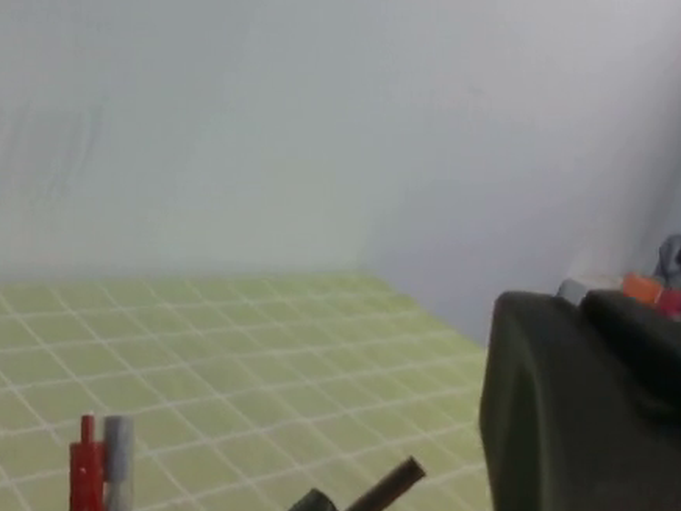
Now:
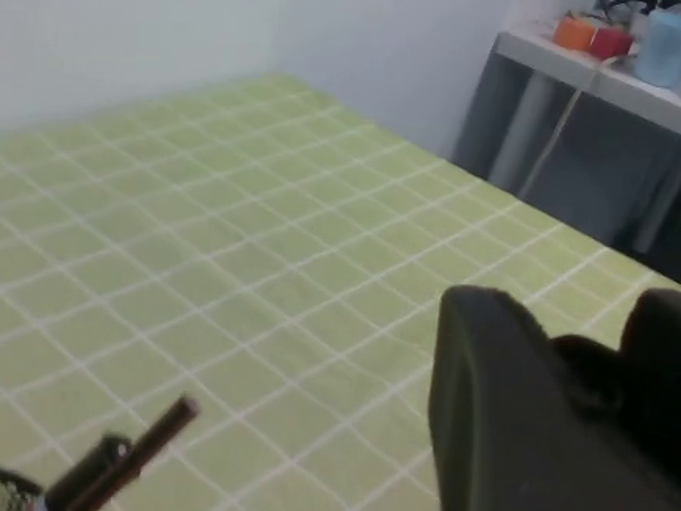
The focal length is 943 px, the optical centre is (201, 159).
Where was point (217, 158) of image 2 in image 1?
[311, 334]
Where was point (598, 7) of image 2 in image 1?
[659, 273]
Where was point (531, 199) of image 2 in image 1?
hidden
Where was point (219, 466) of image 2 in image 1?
out of view
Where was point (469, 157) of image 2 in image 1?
hidden
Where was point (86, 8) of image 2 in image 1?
[208, 174]
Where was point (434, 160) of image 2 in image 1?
hidden
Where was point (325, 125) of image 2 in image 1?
[411, 323]
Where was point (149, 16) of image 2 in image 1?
[259, 191]
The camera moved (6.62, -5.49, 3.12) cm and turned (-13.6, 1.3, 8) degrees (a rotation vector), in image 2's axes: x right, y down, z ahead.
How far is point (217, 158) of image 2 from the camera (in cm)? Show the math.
In image 1: (311, 334)
Lens distortion: small
Corrected for the turn = (311, 334) rotated by (13.6, -1.3, -8) degrees = (295, 93)
Shift in x = 295 - 217 = 78 px
Pixels from centre = 295 - 201 = 94 px
Depth = (focal length * move right - pixels from centre * move ahead) / shift = (943 * 6.62 - 94 * 3.12) / 78 = (6242.66 - 293.28) / 78 = 5949.38 / 78 = 76.3 cm
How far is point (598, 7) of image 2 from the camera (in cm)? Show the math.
In image 1: (659, 273)
Lens distortion: small
Corrected for the turn = (659, 273) rotated by (13.6, -1.3, -8) degrees = (632, -15)
Shift in x = 632 - 598 = 34 px
Pixels from centre = 632 - 201 = 431 px
Depth = (focal length * move right - pixels from centre * move ahead) / shift = (943 * 6.62 - 431 * 3.12) / 34 = (6242.66 - 1344.72) / 34 = 4897.94 / 34 = 144.1 cm
